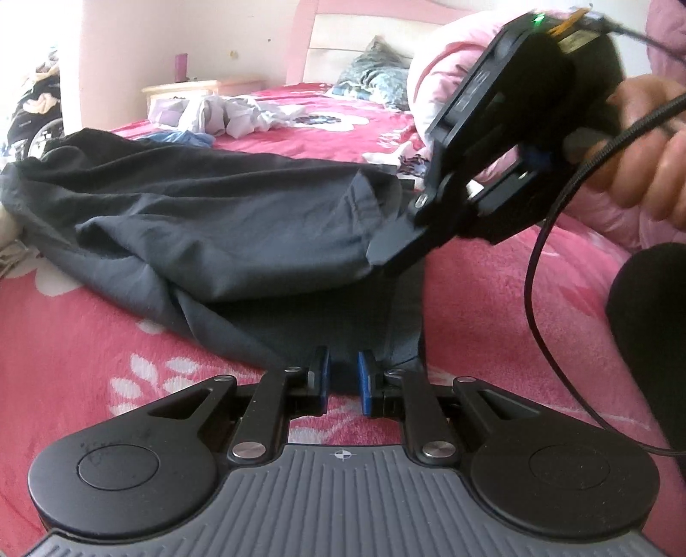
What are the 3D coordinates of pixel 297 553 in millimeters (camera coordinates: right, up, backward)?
(-7, -41, -35)

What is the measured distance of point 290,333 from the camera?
6.68 inches

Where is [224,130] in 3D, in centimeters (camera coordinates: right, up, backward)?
(-22.8, 29.2, -53.6)

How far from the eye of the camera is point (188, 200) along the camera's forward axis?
244 millimetres

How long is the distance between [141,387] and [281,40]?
5.407ft

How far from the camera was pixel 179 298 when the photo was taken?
17.2cm

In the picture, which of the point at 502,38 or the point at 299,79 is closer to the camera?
the point at 502,38

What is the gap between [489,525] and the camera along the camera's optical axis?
3.8cm

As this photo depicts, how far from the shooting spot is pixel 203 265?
0.177 meters

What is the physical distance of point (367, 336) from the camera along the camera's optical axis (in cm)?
17.5

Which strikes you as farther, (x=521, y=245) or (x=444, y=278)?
(x=521, y=245)

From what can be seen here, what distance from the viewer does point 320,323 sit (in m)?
0.177

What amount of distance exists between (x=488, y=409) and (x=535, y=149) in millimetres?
130

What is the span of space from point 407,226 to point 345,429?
104mm

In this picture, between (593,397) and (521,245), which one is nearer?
(593,397)

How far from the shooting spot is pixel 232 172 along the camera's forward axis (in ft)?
1.084

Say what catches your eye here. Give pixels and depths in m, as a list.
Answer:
- pink bed (86, 342): 0.150 m

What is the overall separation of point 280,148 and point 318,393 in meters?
0.463
